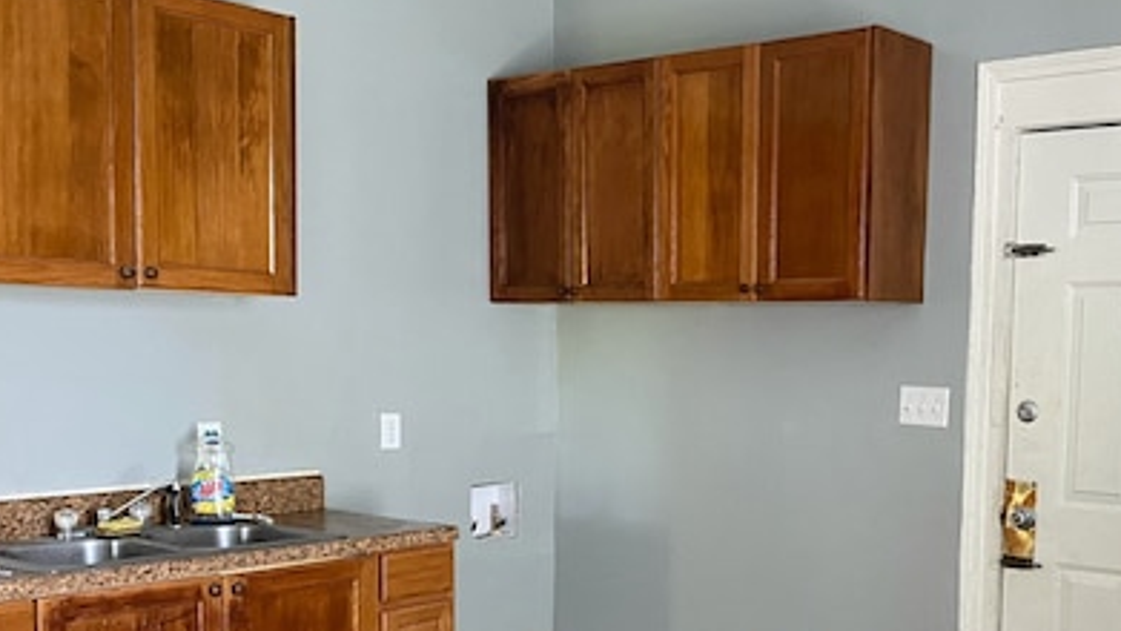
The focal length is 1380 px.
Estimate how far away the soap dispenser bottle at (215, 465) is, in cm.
368.6
